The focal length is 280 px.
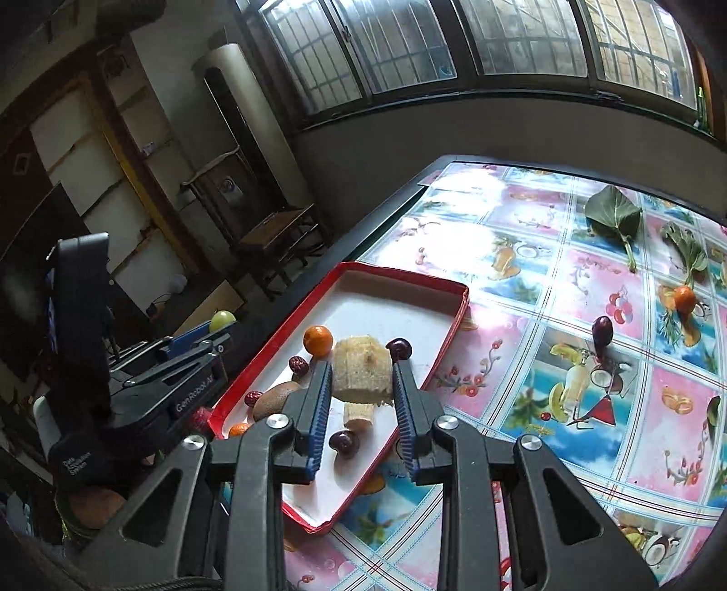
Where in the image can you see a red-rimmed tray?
(456, 313)

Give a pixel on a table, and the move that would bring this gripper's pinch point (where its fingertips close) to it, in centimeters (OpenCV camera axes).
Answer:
[523,290], offset (19.7, -4.8, 16.9)

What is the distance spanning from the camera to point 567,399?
192 mm

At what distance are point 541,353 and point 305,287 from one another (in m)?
0.352

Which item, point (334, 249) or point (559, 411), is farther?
point (334, 249)

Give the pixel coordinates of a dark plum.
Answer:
(603, 332)

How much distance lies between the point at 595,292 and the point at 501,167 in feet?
1.195

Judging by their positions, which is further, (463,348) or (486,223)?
(486,223)

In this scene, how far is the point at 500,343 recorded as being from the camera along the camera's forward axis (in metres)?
0.264

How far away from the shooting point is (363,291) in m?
0.393

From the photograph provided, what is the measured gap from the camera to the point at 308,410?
0.082 m

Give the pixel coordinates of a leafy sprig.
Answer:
[685,248]

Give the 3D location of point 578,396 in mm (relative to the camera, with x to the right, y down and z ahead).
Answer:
(202, 89, 189)

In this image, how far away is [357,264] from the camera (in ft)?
1.300

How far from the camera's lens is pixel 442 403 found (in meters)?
0.245

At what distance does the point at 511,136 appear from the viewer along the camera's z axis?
37.22 inches

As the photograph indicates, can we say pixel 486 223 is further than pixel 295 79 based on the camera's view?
No

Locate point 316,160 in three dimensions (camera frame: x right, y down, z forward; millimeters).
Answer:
(-310, -979, 1776)

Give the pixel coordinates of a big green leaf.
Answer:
(612, 212)

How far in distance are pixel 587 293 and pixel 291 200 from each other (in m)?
1.899

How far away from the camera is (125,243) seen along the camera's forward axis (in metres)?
1.380
